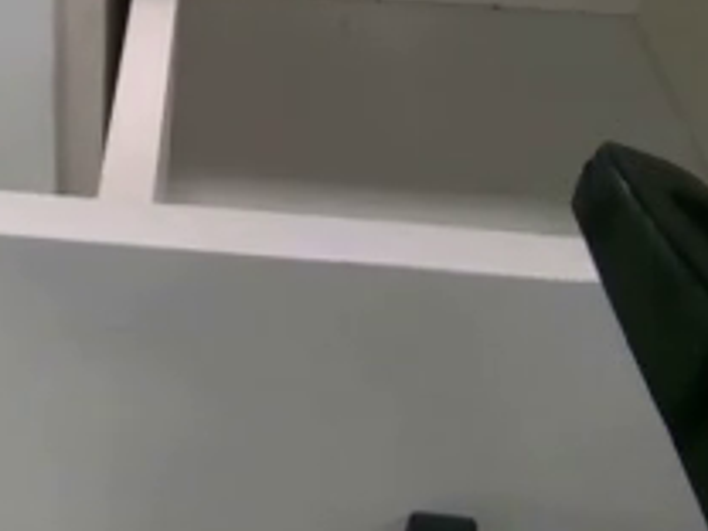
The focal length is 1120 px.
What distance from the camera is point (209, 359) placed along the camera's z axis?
0.30 metres

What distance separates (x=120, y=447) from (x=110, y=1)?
20.5 cm

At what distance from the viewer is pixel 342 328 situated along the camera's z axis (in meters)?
0.29

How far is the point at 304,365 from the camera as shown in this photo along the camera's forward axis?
0.994 ft

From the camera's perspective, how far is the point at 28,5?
41.9 cm

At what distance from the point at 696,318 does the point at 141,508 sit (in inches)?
10.12

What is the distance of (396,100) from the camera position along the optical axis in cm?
62.8

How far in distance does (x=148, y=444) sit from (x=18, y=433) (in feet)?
0.13

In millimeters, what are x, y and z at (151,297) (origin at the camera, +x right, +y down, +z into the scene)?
(-52, 8, 283)

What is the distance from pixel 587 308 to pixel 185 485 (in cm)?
12.7

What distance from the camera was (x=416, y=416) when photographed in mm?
319

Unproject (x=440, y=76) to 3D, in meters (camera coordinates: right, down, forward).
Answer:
(0.045, -0.106, 0.649)

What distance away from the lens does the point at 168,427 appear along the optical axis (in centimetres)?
31.6

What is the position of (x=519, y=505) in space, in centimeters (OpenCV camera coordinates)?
(4.6, 7.1, 34.7)

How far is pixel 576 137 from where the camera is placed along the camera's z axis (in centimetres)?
63.5

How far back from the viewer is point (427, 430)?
1.056 feet
